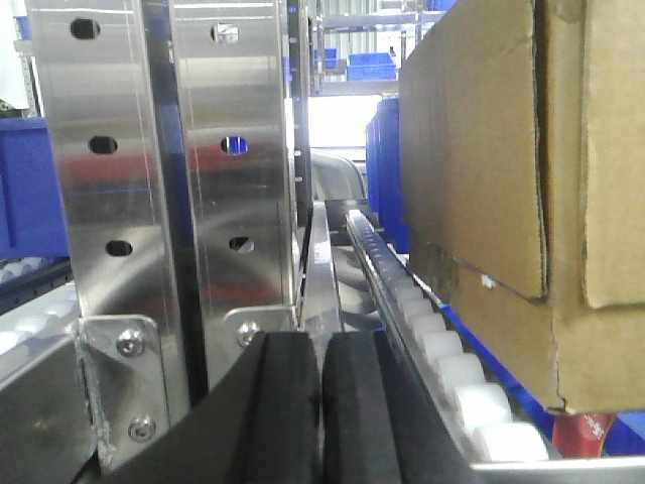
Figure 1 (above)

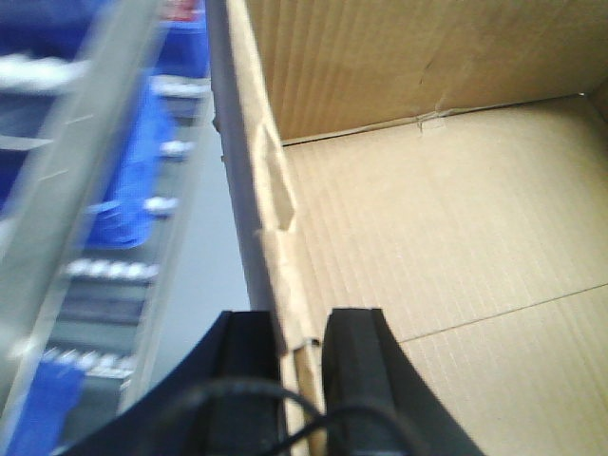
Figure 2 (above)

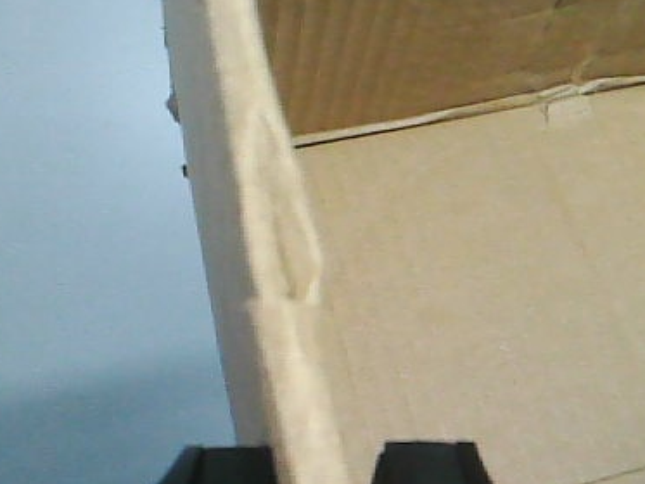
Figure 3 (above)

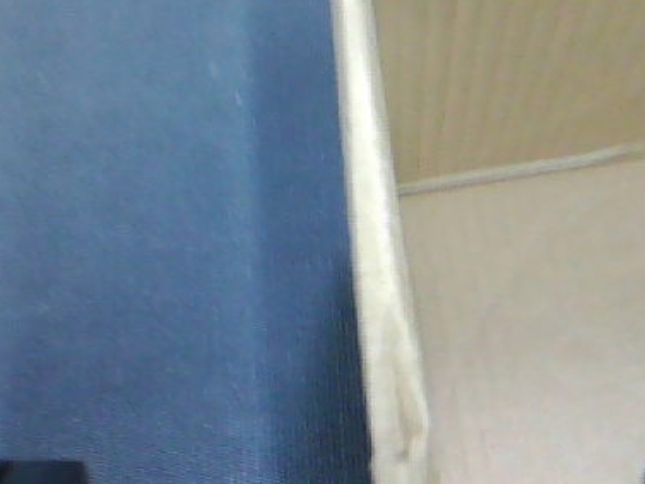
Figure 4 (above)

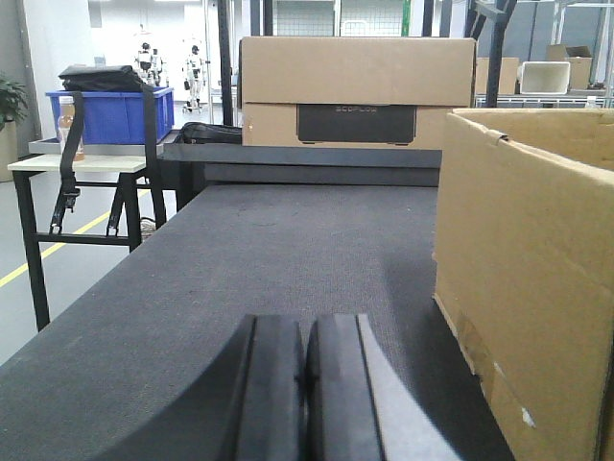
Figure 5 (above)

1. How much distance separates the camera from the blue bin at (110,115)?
60 in.
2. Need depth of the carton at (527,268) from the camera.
11 in.
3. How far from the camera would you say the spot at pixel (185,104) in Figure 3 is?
6 in.
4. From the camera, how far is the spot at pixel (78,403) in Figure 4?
13 in.
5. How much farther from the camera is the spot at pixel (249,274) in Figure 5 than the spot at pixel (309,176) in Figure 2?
10 in.
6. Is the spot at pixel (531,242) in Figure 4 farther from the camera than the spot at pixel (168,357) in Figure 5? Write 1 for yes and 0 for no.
0
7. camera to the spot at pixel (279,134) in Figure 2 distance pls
12 in.
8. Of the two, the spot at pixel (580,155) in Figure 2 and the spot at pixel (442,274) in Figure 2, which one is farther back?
The spot at pixel (580,155) in Figure 2.
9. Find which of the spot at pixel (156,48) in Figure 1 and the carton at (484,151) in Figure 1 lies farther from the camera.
The carton at (484,151) in Figure 1.
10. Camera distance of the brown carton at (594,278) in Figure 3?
13 in.
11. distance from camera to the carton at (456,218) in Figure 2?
13 in.
